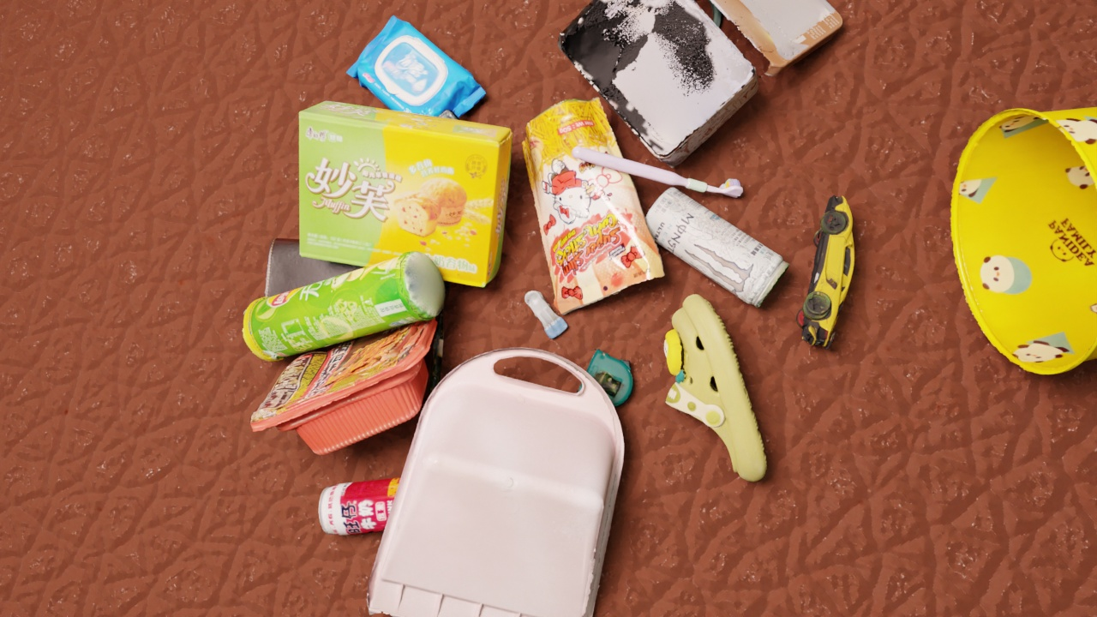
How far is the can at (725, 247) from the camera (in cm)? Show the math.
Opposite edges: (651, 205), (773, 287)
Real span across the line of sight ≈ 15.1 cm
Span in the image = √((773 − 651)² + (287 − 205)²) = 147 px
Focal length ≈ 790 px
Depth = focal length × real span / span in the image = 790 × 15.1 / 147 = 81.1 cm
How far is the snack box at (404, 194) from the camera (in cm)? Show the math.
Opposite edges: (297, 178), (505, 209)
Real span across the line of sight ≈ 21.9 cm
Span in the image = √((505 − 297)² + (209 − 178)²) = 210 px
Depth = focal length × real span / span in the image = 790 × 21.9 / 210 = 82.4 cm
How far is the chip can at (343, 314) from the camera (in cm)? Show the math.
Opposite edges: (242, 333), (443, 279)
Real span across the line of sight ≈ 21.6 cm
Span in the image = √((443 − 242)² + (333 − 279)²) = 208 px
Depth = focal length × real span / span in the image = 790 × 21.6 / 208 = 82.0 cm
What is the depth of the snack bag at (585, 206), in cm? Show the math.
Opposite edges: (545, 110), (612, 295)
Real span across the line of sight ≈ 20.8 cm
Span in the image = √((612 − 545)² + (295 − 110)²) = 197 px
Depth = focal length × real span / span in the image = 790 × 20.8 / 197 = 83.4 cm
